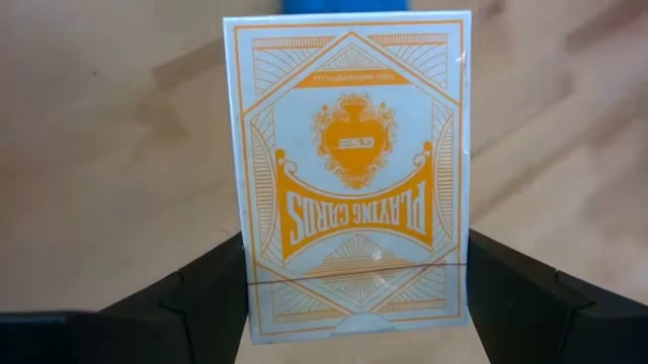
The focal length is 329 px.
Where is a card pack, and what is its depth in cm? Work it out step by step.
Location: (348, 173)
Endpoints: (236, 180), (467, 172)
Size in the image = √((467 - 236)² + (180 - 172)²) = 231 px
Physical size ≈ 6.4 cm
Distance = focal length × physical size / size in the image = 329 × 6.4 / 231 = 9.1 cm
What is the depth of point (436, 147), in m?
0.09
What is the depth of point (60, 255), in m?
0.15
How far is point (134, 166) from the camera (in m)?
0.16
